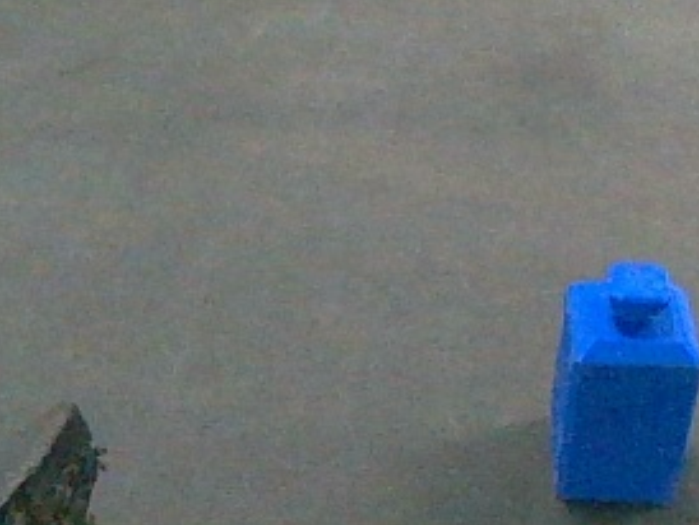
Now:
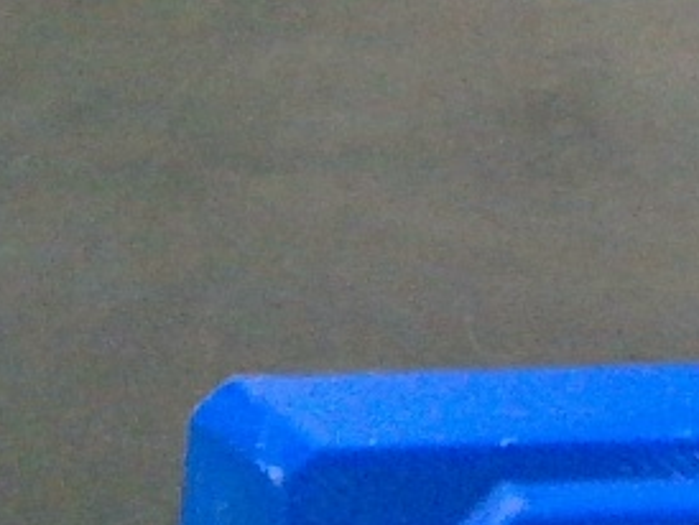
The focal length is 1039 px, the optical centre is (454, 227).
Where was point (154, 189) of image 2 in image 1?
[145, 144]
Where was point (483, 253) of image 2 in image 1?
[476, 204]
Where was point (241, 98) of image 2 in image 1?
[233, 59]
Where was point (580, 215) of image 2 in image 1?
[574, 169]
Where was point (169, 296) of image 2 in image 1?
[159, 243]
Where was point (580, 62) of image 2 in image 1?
[575, 28]
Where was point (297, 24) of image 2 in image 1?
out of view
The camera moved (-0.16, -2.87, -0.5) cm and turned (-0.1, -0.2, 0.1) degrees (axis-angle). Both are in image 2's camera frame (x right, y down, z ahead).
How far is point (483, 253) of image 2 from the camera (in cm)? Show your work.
Same point in image 1: (476, 204)
Lens distortion: small
With the camera's turn undone = (476, 204) rotated by (0.1, 0.2, -0.1) degrees = (480, 202)
Disparity in y = 202 - 253 = -51 px
Pixels from centre = 202 - 227 = -25 px
Depth = (focal length * move down - pixels from centre * move ahead) / disparity = (1039 * (-2.87) - (-25) * (-0.5)) / (-51) = (-2981.93 - 12.5) / (-51) = -2994.43 / (-51) = 58.7 cm
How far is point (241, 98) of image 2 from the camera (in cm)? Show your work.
Same point in image 1: (233, 59)
Lens distortion: small
With the camera's turn undone = (233, 59) rotated by (0.1, 0.2, -0.1) degrees = (236, 58)
Disparity in y = 58 - 98 = -40 px
Pixels from centre = 58 - 227 = -169 px
Depth = (focal length * move down - pixels from centre * move ahead) / disparity = (1039 * (-2.87) - (-169) * (-0.5)) / (-40) = (-2981.93 - 84.5) / (-40) = -3066.43 / (-40) = 76.7 cm
